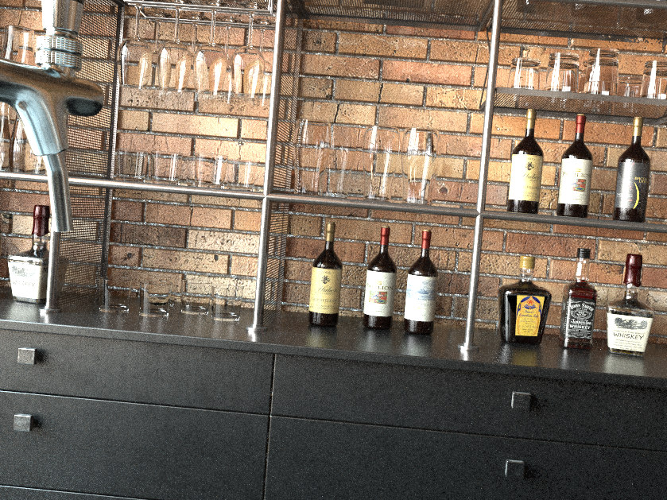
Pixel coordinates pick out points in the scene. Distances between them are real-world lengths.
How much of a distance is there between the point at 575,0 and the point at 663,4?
0.22 metres

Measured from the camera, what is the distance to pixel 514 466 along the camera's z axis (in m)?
1.71

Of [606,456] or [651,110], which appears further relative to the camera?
[651,110]

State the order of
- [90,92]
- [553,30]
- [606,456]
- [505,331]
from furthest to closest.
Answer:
[553,30] > [505,331] > [606,456] > [90,92]

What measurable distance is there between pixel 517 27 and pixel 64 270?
5.05 feet

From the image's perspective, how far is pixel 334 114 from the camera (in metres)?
2.20

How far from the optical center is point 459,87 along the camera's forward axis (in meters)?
2.18

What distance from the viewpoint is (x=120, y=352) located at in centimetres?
180

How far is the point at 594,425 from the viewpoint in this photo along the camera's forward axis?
171 cm

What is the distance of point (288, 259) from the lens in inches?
88.6

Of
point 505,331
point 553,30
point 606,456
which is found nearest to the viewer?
point 606,456

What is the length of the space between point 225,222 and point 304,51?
1.95 ft

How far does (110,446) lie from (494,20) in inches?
57.6

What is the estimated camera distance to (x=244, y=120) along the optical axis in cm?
222

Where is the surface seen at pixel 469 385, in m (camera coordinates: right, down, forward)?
(0.34, 0.33, 1.73)

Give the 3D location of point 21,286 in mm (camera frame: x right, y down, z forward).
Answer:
(-886, 103, 2043)

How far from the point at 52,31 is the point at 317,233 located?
1.86 meters

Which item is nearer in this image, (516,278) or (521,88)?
(521,88)

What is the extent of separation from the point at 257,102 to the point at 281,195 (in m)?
0.36

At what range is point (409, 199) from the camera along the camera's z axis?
191 cm

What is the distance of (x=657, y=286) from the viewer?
2157 millimetres

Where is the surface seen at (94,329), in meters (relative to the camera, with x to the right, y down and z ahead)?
(-0.59, 0.19, 1.76)

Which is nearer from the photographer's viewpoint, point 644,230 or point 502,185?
point 644,230
